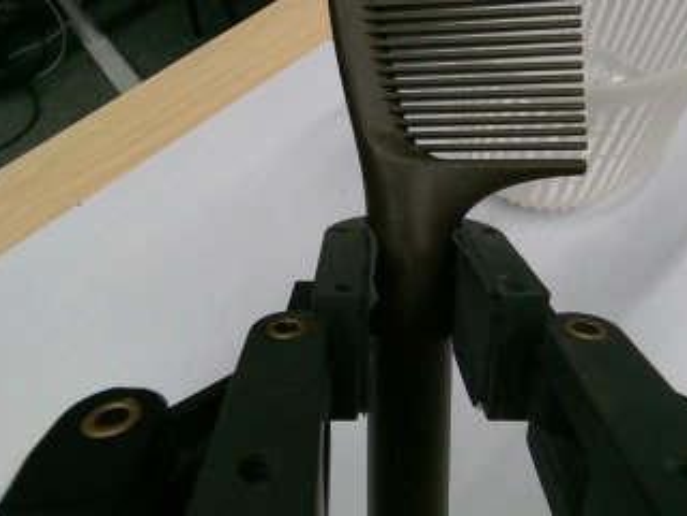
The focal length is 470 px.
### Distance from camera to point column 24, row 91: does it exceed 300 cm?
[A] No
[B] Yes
A

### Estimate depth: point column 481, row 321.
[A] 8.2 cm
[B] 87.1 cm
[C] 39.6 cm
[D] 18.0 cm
A

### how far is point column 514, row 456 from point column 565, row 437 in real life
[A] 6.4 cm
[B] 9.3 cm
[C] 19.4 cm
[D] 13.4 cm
D

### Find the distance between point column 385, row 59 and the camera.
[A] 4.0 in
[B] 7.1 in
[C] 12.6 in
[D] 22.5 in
A

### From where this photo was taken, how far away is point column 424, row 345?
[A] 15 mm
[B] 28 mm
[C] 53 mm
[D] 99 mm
D

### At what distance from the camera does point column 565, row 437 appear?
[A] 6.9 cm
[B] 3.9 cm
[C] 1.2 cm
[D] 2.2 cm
A

